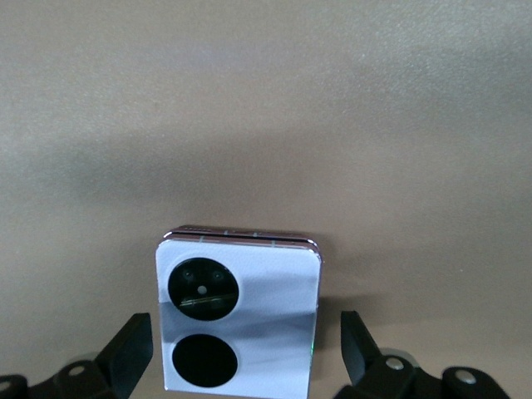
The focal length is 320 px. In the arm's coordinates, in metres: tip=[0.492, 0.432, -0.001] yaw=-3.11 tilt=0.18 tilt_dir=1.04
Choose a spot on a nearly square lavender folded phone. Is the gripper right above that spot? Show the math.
Nearly square lavender folded phone: at (237, 320)
Spot straight below the gripper: (246, 317)
Gap right in the picture: about -0.002 m
Gap up in the picture: about 0.011 m
Picture right, in the arm's axes = (cos(yaw), sin(yaw)) = (cos(-3.11), sin(-3.11)) = (-1.000, -0.032)
Picture up, in the arm's axes = (-sin(yaw), cos(yaw)) = (0.032, -1.000)
Move = gap right * picture right + gap up * picture up = -0.002 * (-1.000, -0.032) + 0.011 * (0.032, -1.000) = (0.002, -0.011) m
New position = tip + move = (0.492, 0.432) + (0.002, -0.011) = (0.494, 0.421) m
Distance to move = sqrt(0.002^2 + (-0.011)^2) = 0.011 m
Lined up (within 0.02 m)? 0.011 < 0.02, so yes
